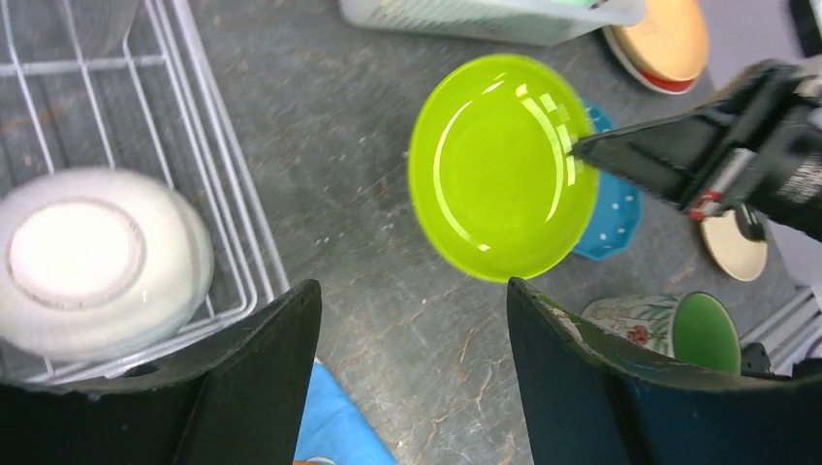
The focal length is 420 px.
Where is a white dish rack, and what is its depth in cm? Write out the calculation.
Pixel: (523, 21)
Endpoints: (350, 22), (636, 22)
Span in pixels = 636 - 350 = 286 px
Real span ~ 29.5 cm
Depth = focal length * real span / span in pixels = 420 * 29.5 / 286 = 43.3 cm
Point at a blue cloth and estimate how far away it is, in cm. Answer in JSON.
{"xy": [337, 436], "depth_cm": 31.1}
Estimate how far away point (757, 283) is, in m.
0.624
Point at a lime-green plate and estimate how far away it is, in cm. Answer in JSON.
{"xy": [503, 189], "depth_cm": 29.3}
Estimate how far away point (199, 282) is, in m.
0.253
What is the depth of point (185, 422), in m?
0.061
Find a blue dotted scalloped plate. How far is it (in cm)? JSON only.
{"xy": [615, 222], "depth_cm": 49.7}
